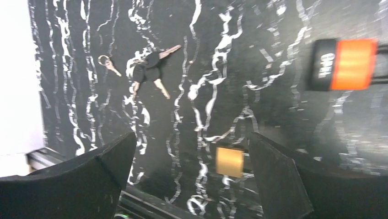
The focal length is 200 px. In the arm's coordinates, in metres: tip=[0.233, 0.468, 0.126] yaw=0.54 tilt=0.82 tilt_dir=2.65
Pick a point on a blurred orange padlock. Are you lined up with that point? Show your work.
Blurred orange padlock: at (348, 63)
Where the gripper would land if lowered straight down: (233, 112)
Offset right in the image ≈ 0.103 m
Offset up in the image ≈ 0.055 m
Image right, in the arm's axes = (cos(yaw), sin(yaw)) = (cos(0.54), sin(0.54)) = (0.858, 0.514)
Image up, in the arm's axes = (-sin(yaw), cos(yaw)) = (-0.514, 0.858)
Move = offset right × image right + offset up × image up = 0.103 × (0.858, 0.514) + 0.055 × (-0.514, 0.858) = (0.060, 0.100) m
Target = tip + move = (0.233, 0.468) + (0.060, 0.100) = (0.293, 0.568) m
Distance to move = √(0.060² + 0.100²) = 0.117 m
Lined up (within 0.02 m)? 0.117 ≥ 0.02, so no
